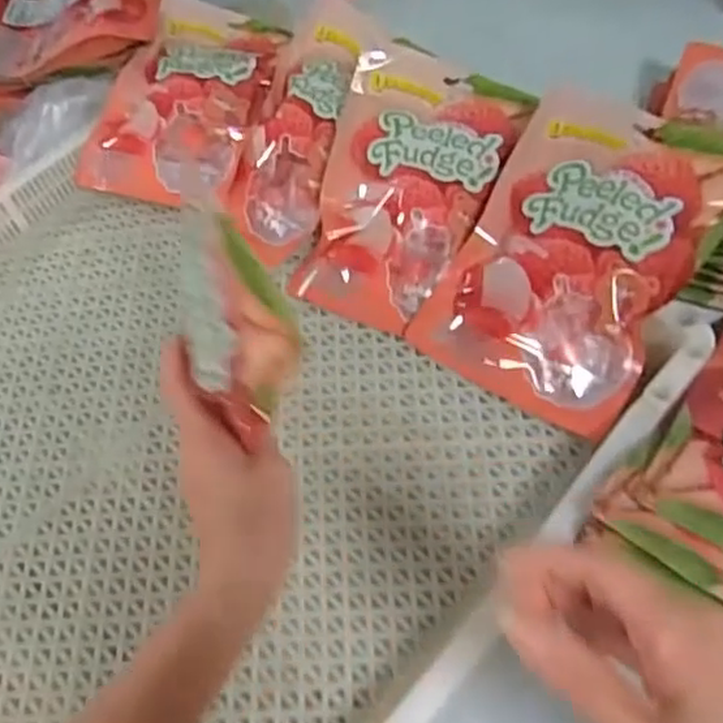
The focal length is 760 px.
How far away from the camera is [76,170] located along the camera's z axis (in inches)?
26.66

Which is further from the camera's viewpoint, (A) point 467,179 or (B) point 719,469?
(A) point 467,179

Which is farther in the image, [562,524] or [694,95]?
[694,95]

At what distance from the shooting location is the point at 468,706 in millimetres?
434

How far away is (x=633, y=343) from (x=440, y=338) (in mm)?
129

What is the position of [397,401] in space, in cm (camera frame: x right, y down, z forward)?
(2.5, 2.8, 53.4)

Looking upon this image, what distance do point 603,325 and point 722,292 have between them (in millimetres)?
134

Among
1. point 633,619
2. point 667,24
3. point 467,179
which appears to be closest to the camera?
point 633,619

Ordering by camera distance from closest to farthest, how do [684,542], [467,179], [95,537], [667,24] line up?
[684,542] → [95,537] → [467,179] → [667,24]

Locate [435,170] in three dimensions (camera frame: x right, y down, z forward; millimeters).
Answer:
(54, -142, 568)

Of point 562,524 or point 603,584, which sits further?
point 562,524

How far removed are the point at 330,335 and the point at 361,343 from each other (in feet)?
0.080

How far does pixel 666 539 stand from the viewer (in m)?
0.417

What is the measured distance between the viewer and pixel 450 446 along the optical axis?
0.512 m

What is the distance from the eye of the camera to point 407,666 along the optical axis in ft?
1.452

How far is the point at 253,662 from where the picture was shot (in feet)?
1.459

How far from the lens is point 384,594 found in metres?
0.464

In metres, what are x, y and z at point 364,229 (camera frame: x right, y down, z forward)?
(0.001, -0.098, 0.570)

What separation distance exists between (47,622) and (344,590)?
18.7 cm

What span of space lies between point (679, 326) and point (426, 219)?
188 millimetres

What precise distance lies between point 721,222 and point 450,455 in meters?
0.227

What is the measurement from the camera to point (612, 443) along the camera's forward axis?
18.50 inches

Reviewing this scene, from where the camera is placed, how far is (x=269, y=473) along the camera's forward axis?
0.387m
